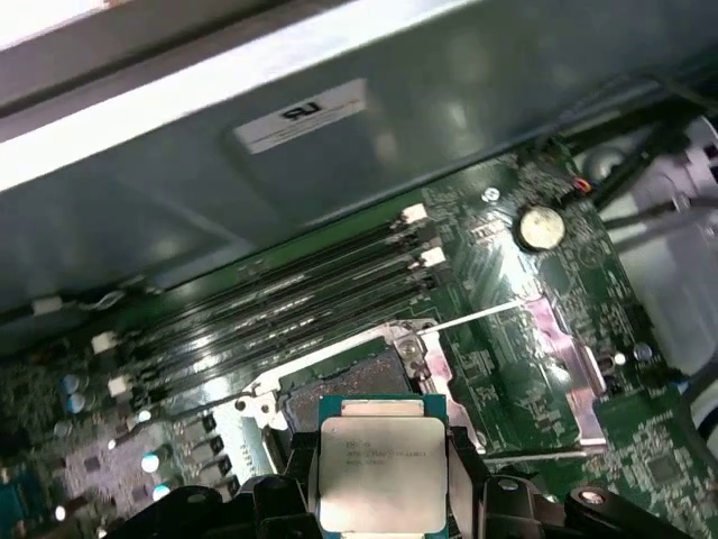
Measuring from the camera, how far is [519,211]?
8.33 inches

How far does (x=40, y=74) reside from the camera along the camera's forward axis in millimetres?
62

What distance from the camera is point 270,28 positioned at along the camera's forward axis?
0.063m

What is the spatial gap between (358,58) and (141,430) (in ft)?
0.637

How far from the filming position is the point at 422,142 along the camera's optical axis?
0.516 feet

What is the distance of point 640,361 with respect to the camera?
0.205 metres

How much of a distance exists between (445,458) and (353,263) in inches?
3.71

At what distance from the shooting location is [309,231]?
21.2cm

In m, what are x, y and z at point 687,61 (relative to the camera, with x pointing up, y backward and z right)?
(0.093, -0.192, 0.144)

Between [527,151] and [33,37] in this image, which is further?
[527,151]

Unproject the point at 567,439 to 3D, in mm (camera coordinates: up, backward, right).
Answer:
(-76, -203, 97)

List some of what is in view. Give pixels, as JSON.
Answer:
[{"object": "thin silvery cpu cover", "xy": [572, 358]}, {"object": "bright thin wire lever", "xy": [482, 314]}]

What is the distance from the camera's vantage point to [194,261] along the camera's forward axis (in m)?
0.193

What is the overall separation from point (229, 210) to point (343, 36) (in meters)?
0.092

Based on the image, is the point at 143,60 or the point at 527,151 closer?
the point at 143,60

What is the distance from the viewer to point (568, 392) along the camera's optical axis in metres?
0.202

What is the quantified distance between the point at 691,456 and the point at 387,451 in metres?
0.154

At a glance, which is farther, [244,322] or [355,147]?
[244,322]
